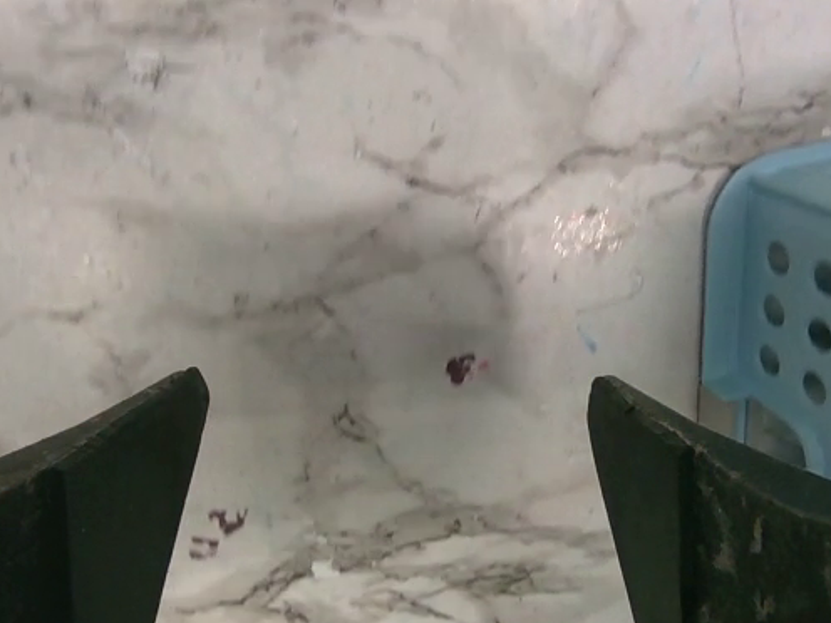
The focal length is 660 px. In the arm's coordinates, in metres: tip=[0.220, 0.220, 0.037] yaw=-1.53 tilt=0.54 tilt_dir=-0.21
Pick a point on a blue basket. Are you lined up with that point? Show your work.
Blue basket: pixel (828, 235)
Going straight down, the gripper lands at: (383, 349)
Offset right in the image: about 0.099 m
Offset up in the image: about 0.032 m
Image right, in the arm's axes = (cos(yaw), sin(yaw)) = (cos(-1.53), sin(-1.53)) = (0.041, -0.999)
Image up, in the arm's axes = (-sin(yaw), cos(yaw)) = (0.999, 0.041)
Move = offset right * image right + offset up * image up = 0.099 * (0.041, -0.999) + 0.032 * (0.999, 0.041) = (0.036, -0.098) m
Goal = tip + move = (0.220, 0.220) + (0.036, -0.098) = (0.256, 0.122) m
Length of the move = sqrt(0.036^2 + (-0.098)^2) = 0.104 m
Lined up (within 0.02 m)? 0.104 >= 0.02, so no
